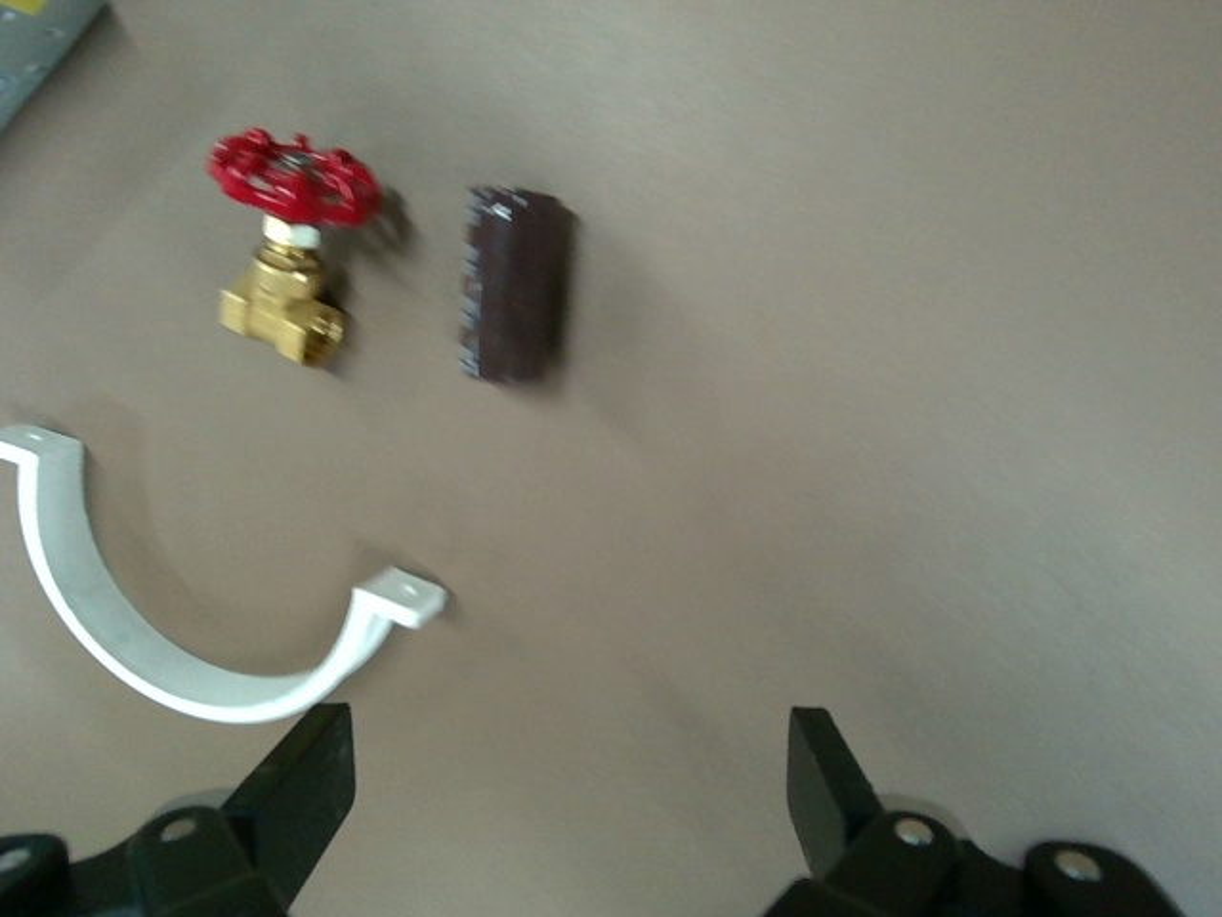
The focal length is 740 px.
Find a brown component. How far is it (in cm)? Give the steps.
Pixel: (516, 285)
Edge pixels: (509, 385), (524, 189)
Apparent span = √((524 − 509)² + (385 − 189)²) = 197 px
True span ≈ 6.2 cm
Distance from the camera = focal length × true span / apparent span = 740 × 6.2 / 197 = 23.3 cm
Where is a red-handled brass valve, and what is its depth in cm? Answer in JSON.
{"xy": [291, 251], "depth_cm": 25.2}
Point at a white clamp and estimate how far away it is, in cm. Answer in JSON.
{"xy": [155, 660], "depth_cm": 32.3}
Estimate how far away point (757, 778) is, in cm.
28.9
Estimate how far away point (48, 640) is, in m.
0.347
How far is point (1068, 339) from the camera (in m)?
0.232
